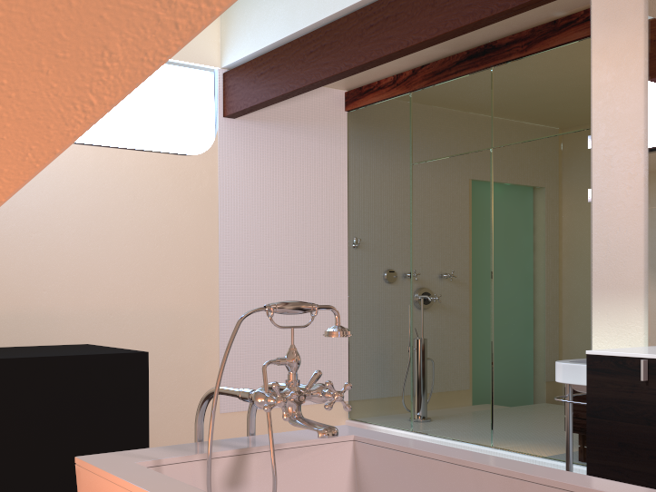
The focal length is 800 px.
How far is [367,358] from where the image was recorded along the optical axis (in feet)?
18.5

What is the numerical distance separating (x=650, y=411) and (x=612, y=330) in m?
0.57

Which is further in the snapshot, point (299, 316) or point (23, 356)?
point (299, 316)

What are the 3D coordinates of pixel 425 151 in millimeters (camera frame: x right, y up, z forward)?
(622, 606, 5281)

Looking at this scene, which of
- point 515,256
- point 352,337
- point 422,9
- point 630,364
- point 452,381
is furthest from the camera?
point 352,337

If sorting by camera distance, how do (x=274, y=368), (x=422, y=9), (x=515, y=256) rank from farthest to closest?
(x=274, y=368) > (x=515, y=256) > (x=422, y=9)

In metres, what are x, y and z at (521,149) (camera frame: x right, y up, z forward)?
(1.09, 0.54, 4.66)

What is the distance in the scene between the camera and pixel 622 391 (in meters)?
2.48

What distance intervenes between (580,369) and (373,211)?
8.63 feet

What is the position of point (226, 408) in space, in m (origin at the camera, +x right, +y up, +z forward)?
(-0.67, -1.06, 5.19)

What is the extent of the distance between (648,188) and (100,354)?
2340 mm

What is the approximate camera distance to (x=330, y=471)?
2.06 metres

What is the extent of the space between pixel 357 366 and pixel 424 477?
3.84 meters

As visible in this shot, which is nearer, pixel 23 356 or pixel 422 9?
pixel 23 356

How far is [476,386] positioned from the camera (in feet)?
15.8

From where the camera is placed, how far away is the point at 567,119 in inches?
174

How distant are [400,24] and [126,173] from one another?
6.27ft

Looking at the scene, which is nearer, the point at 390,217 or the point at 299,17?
the point at 299,17

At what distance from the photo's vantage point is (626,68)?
2977 mm

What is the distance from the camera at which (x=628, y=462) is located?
2455 mm

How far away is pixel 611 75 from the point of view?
3024 millimetres

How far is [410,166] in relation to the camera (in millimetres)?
5386

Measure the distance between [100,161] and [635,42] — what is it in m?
3.06
